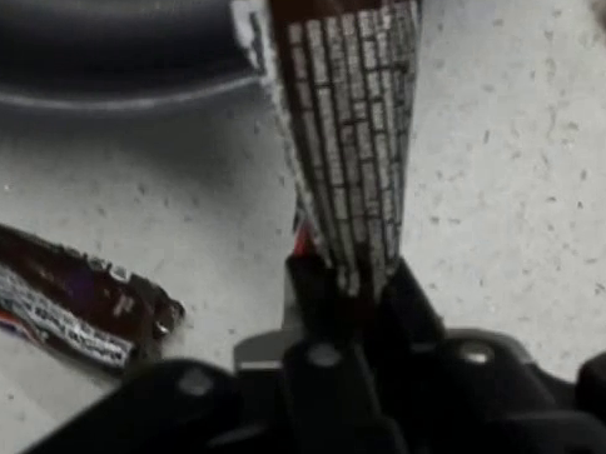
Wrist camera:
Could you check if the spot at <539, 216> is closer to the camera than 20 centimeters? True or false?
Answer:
False.
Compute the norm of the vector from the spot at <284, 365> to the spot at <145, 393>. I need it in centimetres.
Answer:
The segment joining the spot at <284, 365> and the spot at <145, 393> has a length of 1.8 centimeters.
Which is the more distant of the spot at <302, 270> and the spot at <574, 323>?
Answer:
In this photo, of the spot at <302, 270> and the spot at <574, 323>, the more distant one is the spot at <574, 323>.
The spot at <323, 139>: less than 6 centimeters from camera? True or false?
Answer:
False.
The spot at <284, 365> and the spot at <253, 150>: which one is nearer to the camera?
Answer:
Between the spot at <284, 365> and the spot at <253, 150>, the one closer to the camera is the spot at <284, 365>.
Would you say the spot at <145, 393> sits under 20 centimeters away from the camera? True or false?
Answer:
True.
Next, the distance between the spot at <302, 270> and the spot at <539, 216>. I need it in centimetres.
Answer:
The Euclidean distance from the spot at <302, 270> to the spot at <539, 216> measures 17.0 centimeters.
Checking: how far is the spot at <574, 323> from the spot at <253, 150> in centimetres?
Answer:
The spot at <574, 323> and the spot at <253, 150> sit about 11.9 centimeters from each other.
